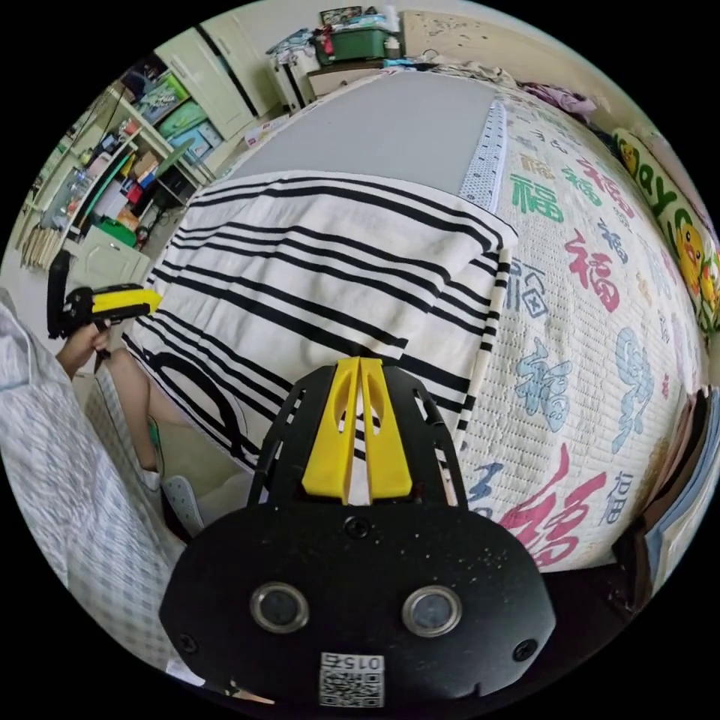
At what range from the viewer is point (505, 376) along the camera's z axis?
20.8 cm

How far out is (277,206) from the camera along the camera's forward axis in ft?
0.771

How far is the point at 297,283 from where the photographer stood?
0.734 feet

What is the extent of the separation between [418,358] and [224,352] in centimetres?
23.0

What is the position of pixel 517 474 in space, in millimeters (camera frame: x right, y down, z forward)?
(177, 122, 191)

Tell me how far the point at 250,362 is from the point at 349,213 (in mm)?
205

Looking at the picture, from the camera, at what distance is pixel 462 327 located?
211 mm

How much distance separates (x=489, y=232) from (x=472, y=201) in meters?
0.105

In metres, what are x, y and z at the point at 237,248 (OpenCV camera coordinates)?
(-0.180, -0.171, 0.249)

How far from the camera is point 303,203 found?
8.81 inches

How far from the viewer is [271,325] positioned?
0.227 metres

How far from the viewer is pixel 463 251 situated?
0.621ft

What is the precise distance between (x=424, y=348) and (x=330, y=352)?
93 mm

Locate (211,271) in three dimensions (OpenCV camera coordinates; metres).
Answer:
(-0.228, -0.146, 0.257)

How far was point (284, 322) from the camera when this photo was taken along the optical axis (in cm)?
22.4

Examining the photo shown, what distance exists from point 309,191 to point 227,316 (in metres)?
0.196

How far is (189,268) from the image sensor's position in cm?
27.0

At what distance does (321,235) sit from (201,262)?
0.721ft
